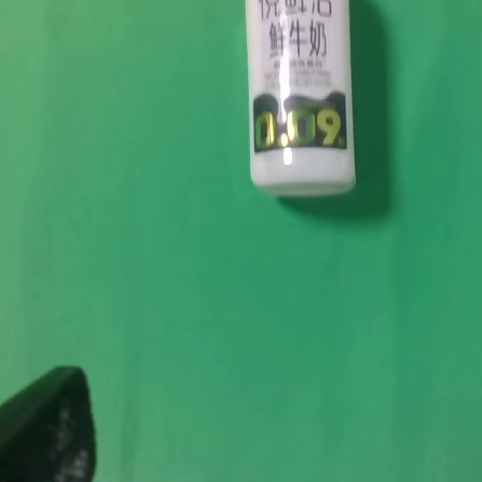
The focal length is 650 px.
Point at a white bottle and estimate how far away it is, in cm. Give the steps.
Position in the image: (298, 2)
Endpoints: (249, 81), (351, 77)
Span in the image = sqrt((351 - 249)^2 + (81 - 77)^2) = 102 px
Physical span: about 5.0 cm
Depth = focal length * physical span / span in the image = 650 * 5.0 / 102 = 31.9 cm
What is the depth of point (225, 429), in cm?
34.0
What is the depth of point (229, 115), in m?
0.364
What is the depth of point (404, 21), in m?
0.377
